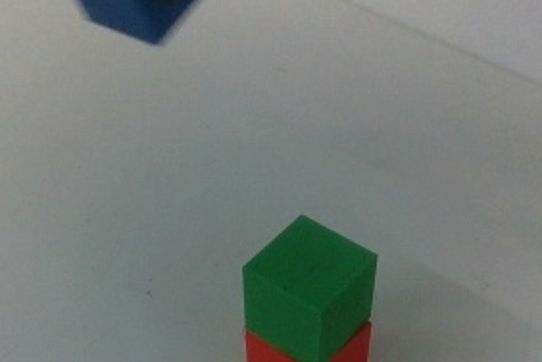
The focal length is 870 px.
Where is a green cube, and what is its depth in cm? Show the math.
Position in the image: (310, 278)
Edge pixels: (273, 345), (341, 236)
Size in the image = √((341 - 273)² + (345 - 236)²) = 128 px
Real size ≈ 6.7 cm
Depth = focal length · real size / size in the image = 870 · 6.7 / 128 = 45.5 cm
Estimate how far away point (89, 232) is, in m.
0.593
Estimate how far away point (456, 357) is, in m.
0.519
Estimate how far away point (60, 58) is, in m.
0.717
